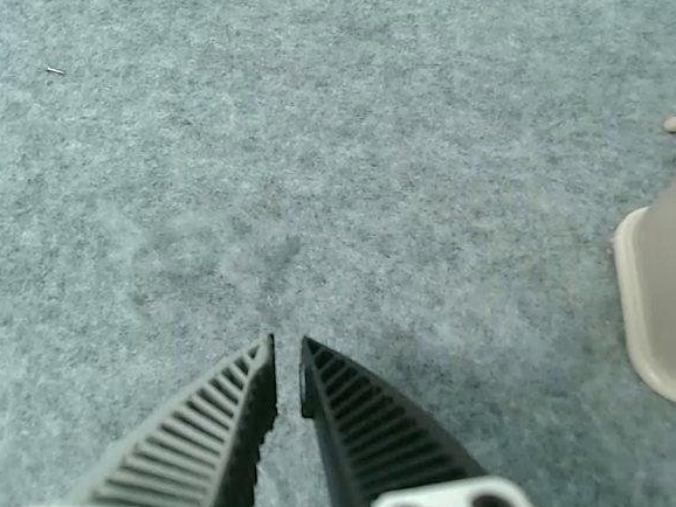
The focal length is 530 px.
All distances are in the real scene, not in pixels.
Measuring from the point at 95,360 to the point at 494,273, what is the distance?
0.13 metres

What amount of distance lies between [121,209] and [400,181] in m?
0.10

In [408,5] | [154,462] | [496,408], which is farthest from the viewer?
[408,5]

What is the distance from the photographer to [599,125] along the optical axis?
19.6 centimetres

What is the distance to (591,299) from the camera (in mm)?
168

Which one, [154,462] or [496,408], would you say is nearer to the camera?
[154,462]

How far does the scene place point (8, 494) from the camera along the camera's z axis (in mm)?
147

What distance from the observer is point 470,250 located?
0.575ft

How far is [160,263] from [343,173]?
7.0 centimetres

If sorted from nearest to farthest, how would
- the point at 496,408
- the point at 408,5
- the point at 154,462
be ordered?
the point at 154,462 < the point at 496,408 < the point at 408,5

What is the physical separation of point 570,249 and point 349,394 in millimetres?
105

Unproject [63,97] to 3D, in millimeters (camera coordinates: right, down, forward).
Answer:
(-105, -60, 202)

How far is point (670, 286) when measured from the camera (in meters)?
0.15

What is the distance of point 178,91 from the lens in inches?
8.06

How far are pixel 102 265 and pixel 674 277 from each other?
0.558 feet

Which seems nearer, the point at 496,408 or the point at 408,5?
the point at 496,408

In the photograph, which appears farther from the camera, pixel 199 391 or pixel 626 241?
pixel 626 241

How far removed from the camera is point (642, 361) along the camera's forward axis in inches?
6.14

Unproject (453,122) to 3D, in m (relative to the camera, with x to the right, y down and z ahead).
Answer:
(0.042, -0.048, 0.198)

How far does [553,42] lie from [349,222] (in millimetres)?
114

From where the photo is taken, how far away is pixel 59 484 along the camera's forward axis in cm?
14.8

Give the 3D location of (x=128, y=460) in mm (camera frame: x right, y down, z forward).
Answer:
(-32, 32, 82)

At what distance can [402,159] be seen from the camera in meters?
0.19
